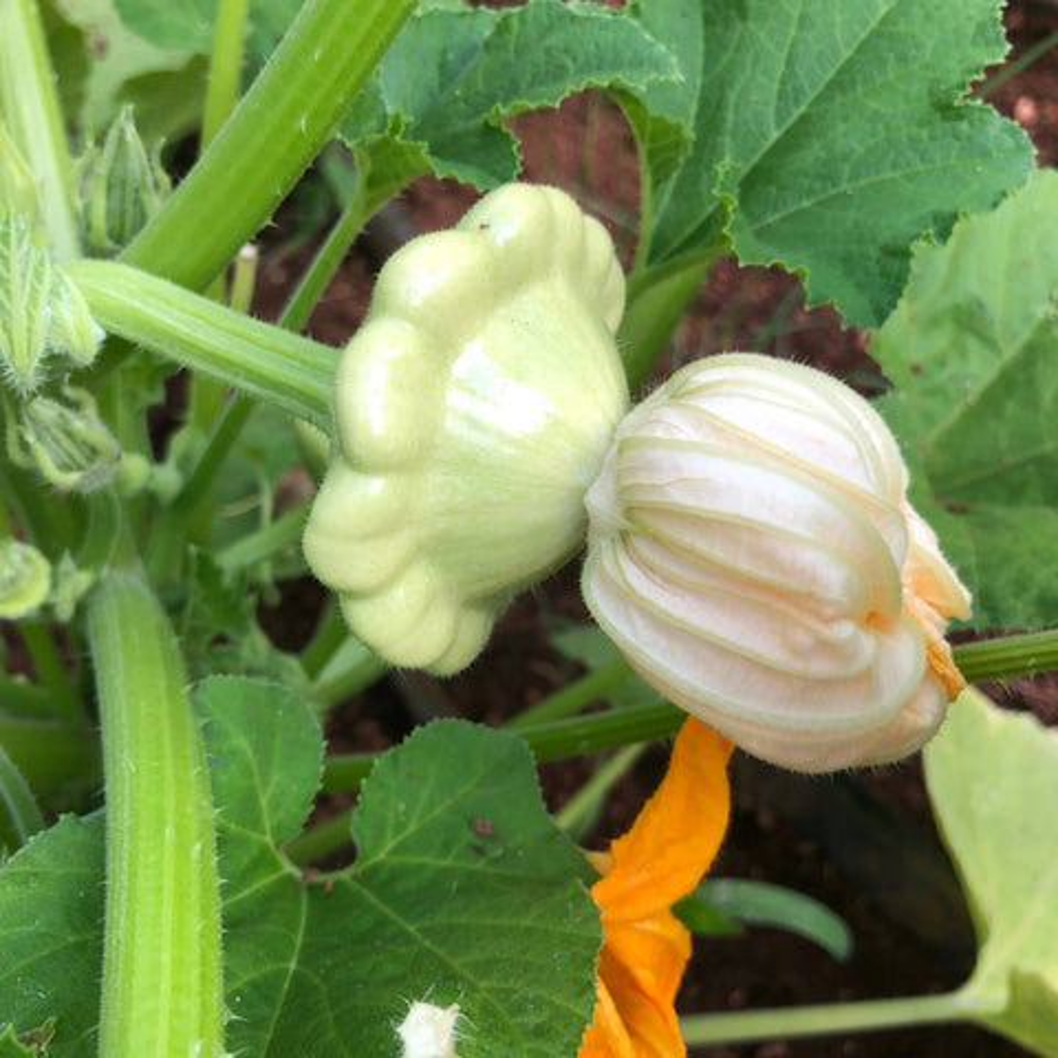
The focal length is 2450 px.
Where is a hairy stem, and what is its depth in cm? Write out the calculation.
Pixel: (210, 338)
Opposite edges: (69, 272), (329, 393)
Span in pixels = √((329 - 69)² + (393 - 272)²) = 287 px
Actual span ≈ 4.0 cm
Depth = focal length × actual span / span in pixels = 2450 × 4.0 / 287 = 34.1 cm
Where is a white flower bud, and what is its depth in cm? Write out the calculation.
Pixel: (774, 565)
Opposite edges: (660, 389), (893, 754)
Span in pixels = √((893 - 660)² + (754 - 389)²) = 433 px
Actual span ≈ 5.8 cm
Depth = focal length × actual span / span in pixels = 2450 × 5.8 / 433 = 32.8 cm
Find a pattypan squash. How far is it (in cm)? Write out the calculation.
Pixel: (468, 424)
Opposite edges: (389, 657), (552, 190)
Span in pixels = √((552 - 389)² + (657 - 190)²) = 495 px
Actual span ≈ 6.8 cm
Depth = focal length × actual span / span in pixels = 2450 × 6.8 / 495 = 33.7 cm
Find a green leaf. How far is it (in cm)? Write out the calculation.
Pixel: (772, 911)
Opposite edges: (697, 889), (851, 937)
Span in pixels = √((851 - 697)² + (937 - 889)²) = 161 px
Actual span ≈ 3.2 cm
Depth = focal length × actual span / span in pixels = 2450 × 3.2 / 161 = 48.7 cm
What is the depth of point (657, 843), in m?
0.370
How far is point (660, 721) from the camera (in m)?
0.403
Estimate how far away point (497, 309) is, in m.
0.343
